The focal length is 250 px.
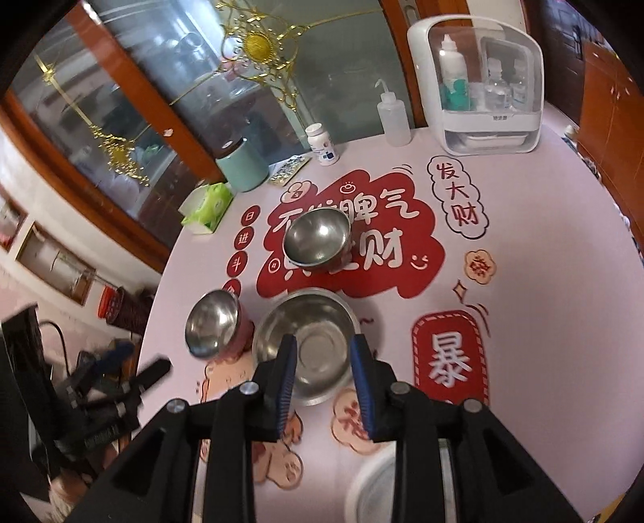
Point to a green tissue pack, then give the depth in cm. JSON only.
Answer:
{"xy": [207, 207], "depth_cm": 56.4}

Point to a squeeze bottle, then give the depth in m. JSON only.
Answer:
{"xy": [397, 119], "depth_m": 0.433}

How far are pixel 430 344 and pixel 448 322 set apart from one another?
3.9 centimetres

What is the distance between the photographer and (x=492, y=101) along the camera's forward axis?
28.5cm

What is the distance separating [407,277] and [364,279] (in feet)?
0.214

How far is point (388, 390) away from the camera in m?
0.080

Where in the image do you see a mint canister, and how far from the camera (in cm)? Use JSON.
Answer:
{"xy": [244, 167], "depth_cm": 55.7}

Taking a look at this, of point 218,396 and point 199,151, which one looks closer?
point 218,396

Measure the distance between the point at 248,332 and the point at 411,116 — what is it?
627mm

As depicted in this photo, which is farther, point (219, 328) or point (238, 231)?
point (238, 231)

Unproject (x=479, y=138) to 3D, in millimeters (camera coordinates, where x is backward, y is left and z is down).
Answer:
(-352, -305, -269)

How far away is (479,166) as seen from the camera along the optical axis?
15.07 inches

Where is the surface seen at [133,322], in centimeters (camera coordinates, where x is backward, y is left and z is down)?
(-115.5, 115.5, 27.9)

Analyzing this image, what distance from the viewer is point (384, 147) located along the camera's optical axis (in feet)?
1.657

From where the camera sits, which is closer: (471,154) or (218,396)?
(218,396)

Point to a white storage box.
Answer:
(483, 81)

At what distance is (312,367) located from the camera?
0.330m

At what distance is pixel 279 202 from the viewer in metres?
0.538

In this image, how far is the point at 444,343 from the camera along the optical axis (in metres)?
0.279

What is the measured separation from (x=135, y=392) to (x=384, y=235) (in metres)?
0.387

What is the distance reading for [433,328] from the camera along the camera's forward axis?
29.4 centimetres

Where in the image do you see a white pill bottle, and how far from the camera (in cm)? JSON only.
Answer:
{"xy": [322, 143], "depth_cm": 48.8}
